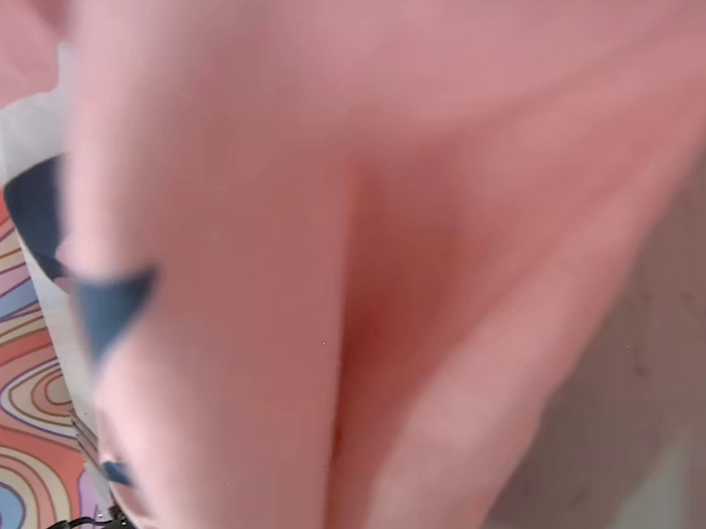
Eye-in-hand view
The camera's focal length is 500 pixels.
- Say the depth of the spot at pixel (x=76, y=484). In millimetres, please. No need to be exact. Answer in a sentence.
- Along the camera's viewing axis, the spot at pixel (x=76, y=484) is 655 mm out.
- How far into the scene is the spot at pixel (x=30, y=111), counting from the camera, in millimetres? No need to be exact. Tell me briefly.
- The depth of the spot at pixel (x=30, y=111) is 191 mm.
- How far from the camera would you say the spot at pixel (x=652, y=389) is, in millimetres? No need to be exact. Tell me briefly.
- The depth of the spot at pixel (x=652, y=389) is 73 mm.
